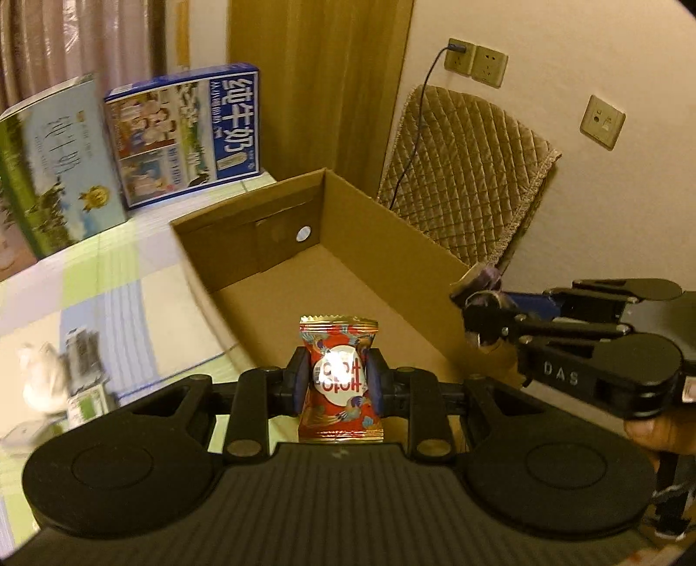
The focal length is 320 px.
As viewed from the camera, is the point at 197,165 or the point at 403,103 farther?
the point at 403,103

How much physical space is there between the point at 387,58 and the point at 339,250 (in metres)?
0.621

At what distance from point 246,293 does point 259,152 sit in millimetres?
320

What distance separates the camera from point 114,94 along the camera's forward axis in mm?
369

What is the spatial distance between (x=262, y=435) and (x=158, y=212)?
22.50 inches

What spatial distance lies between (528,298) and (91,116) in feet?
1.881

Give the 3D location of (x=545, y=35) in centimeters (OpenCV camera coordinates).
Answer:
(43.2, -50.5, 43.5)

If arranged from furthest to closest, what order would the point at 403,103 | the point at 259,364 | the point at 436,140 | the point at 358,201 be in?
the point at 403,103 → the point at 436,140 → the point at 358,201 → the point at 259,364

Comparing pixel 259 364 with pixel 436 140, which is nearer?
pixel 259 364

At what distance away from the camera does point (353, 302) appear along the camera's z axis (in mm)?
424

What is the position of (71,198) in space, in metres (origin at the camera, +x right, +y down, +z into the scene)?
(-0.440, -0.127, 0.387)

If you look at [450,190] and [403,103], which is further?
[403,103]

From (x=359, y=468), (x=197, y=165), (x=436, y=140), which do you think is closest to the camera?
(x=359, y=468)

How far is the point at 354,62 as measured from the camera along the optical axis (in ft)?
2.244

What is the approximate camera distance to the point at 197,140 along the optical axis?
508mm

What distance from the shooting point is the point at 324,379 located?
0.440 ft

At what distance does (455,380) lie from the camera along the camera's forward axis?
354mm

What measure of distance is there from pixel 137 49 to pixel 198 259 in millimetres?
1205

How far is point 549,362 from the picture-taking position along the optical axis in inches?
4.88

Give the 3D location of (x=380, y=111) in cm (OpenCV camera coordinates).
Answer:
(11.7, -47.3, 84.7)

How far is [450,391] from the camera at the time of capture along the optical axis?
9.3cm

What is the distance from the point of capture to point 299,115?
70.1 cm

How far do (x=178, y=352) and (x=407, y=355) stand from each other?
0.896 ft
